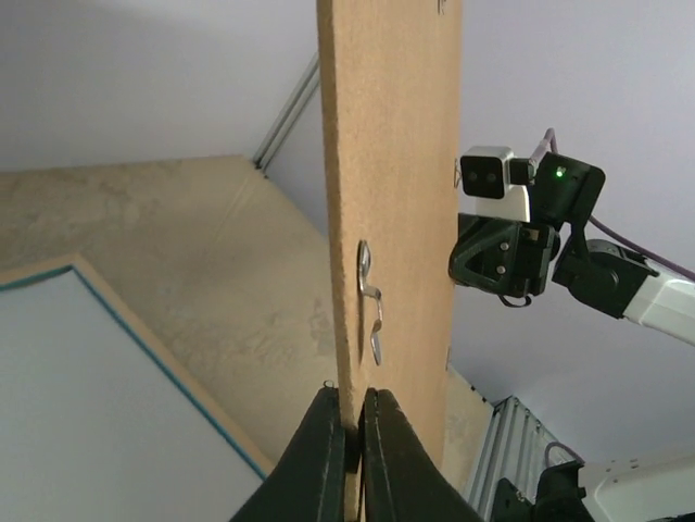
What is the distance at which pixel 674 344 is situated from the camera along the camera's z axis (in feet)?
2.351

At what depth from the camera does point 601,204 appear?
2.335ft

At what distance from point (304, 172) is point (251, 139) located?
129 millimetres

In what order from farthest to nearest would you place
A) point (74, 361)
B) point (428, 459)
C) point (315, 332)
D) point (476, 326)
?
point (476, 326)
point (315, 332)
point (74, 361)
point (428, 459)

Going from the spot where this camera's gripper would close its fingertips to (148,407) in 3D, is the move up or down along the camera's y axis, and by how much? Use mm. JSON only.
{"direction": "down", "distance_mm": 111}

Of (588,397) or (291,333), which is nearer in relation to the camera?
(291,333)

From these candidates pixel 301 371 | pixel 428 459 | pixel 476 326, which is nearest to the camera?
pixel 428 459

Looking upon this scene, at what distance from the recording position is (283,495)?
55 mm

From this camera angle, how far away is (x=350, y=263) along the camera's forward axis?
0.083 meters

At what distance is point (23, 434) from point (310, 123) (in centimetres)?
71.2

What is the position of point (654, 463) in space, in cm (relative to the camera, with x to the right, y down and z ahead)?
(33.8, 22.2, 46.4)

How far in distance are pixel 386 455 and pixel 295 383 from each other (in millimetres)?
512

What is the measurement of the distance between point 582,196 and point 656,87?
1.270 feet

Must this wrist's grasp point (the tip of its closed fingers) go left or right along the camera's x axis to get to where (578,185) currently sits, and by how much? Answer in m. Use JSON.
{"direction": "right", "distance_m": 0.219}

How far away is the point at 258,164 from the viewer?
94.6 centimetres

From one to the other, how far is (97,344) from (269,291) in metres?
0.258

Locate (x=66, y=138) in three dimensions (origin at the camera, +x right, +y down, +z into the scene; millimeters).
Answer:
(-368, -161, 548)

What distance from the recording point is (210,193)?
0.730 meters

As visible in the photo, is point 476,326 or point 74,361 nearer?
point 74,361

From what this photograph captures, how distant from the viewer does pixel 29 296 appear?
16.69 inches

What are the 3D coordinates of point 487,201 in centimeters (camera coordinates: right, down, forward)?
(12.7, -5.6, 39.1)

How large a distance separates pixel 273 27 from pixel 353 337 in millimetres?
722

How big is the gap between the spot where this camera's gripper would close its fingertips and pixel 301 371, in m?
0.497

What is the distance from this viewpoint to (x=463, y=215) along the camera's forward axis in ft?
1.270

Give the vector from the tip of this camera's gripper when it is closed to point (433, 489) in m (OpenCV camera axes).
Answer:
(0.010, -0.004, -0.040)

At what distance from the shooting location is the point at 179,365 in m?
0.471
